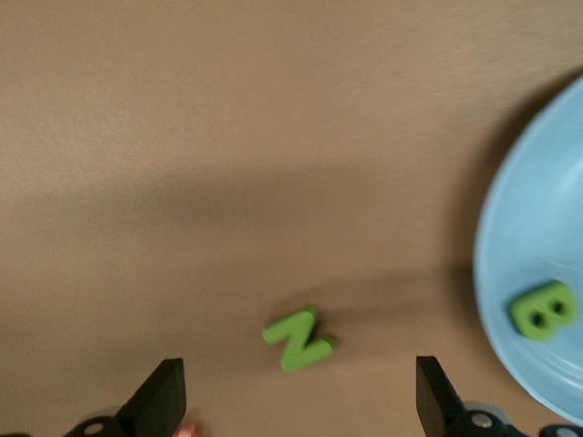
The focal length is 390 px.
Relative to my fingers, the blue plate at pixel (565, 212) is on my right.
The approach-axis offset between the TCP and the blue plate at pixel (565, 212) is 4 centimeters.
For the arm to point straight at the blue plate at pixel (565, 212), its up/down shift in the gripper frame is 6 centimeters up.
